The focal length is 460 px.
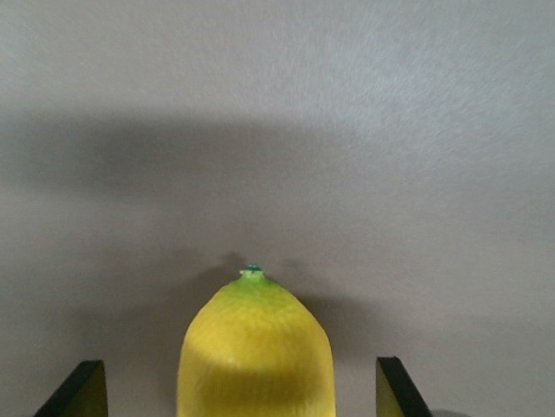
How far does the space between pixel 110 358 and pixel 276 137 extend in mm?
124

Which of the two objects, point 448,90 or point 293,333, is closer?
point 293,333

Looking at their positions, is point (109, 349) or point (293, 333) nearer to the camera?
point (293, 333)

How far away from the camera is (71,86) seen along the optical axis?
0.18 m

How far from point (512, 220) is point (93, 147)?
0.18 m

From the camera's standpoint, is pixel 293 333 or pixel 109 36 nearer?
pixel 293 333

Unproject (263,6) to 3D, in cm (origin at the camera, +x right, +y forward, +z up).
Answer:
(-0.5, 17.8, 7.9)

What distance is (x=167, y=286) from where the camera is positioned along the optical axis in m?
0.20

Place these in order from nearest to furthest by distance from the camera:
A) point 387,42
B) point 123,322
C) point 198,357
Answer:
1. point 198,357
2. point 387,42
3. point 123,322

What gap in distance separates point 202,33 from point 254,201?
71mm

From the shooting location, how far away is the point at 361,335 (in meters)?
0.20

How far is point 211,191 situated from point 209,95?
1.55 inches

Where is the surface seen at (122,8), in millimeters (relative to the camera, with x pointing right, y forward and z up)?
(-62, 179, 79)

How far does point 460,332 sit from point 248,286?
0.331ft

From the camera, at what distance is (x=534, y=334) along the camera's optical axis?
0.20m

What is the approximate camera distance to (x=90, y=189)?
19.3 cm

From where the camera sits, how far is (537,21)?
0.583 ft

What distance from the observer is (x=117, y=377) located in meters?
0.21

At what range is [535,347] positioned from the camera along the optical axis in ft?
0.67

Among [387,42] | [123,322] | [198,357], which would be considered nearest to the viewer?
[198,357]

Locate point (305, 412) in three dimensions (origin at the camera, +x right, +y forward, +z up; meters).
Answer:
(0.009, 0.146, -0.064)

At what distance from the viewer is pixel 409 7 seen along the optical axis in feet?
0.58
